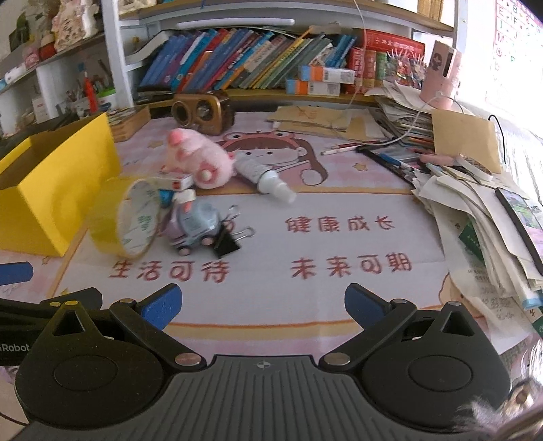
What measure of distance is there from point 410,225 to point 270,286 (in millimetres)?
201

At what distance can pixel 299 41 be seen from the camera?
1.771 ft

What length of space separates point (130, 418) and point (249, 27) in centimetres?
74.8

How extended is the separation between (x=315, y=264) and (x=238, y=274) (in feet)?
0.254

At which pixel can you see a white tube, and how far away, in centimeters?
[268, 176], 31.8 centimeters

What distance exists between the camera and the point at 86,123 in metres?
0.329

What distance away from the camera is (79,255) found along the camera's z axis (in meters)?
0.260

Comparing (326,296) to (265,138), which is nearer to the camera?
(326,296)

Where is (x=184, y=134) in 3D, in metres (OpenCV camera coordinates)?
(-0.102, -0.121, 0.310)

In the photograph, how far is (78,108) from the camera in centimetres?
68.7

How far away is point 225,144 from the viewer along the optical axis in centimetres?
45.9

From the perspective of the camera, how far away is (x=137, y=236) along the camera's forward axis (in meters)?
0.269

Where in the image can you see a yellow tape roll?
(131, 220)

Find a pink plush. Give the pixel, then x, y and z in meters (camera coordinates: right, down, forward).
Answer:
(200, 159), at (-0.078, -0.084, 0.308)

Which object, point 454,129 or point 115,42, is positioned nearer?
point 454,129

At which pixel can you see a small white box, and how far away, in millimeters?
(169, 181), 299 millimeters

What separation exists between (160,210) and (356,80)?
60.1cm

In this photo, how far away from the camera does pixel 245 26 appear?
0.519 metres

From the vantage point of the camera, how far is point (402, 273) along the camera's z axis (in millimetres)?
236

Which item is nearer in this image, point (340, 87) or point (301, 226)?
point (301, 226)

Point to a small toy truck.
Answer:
(193,226)

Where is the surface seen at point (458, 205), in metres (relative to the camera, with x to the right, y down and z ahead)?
(0.253, -0.026, 0.253)

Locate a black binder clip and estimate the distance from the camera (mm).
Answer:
(230, 243), 257 mm
